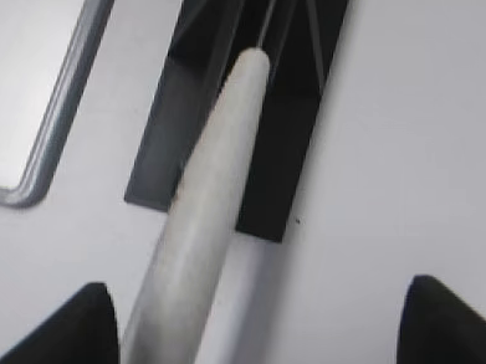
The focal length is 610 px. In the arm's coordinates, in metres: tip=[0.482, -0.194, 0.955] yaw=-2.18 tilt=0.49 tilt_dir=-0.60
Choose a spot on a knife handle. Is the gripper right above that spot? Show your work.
Knife handle: at (185, 301)
Going straight down, the gripper lands at: (256, 277)
Error right in the picture: about -0.018 m
Error up in the picture: about 0.003 m
Picture right, in the arm's axes = (cos(yaw), sin(yaw)) = (cos(-2.18), sin(-2.18)) = (-0.572, -0.820)
Picture up, in the arm's axes = (-sin(yaw), cos(yaw)) = (0.820, -0.572)
Move = error right * picture right + error up * picture up = -0.018 * (-0.572, -0.820) + 0.003 * (0.820, -0.572) = (0.013, 0.013) m
New position = tip + move = (0.482, -0.194) + (0.013, 0.013) = (0.495, -0.181) m
Length of the move = sqrt(0.013^2 + 0.013^2) = 0.018 m
Lined up (within 0.02 m)? 0.018 < 0.02, so yes
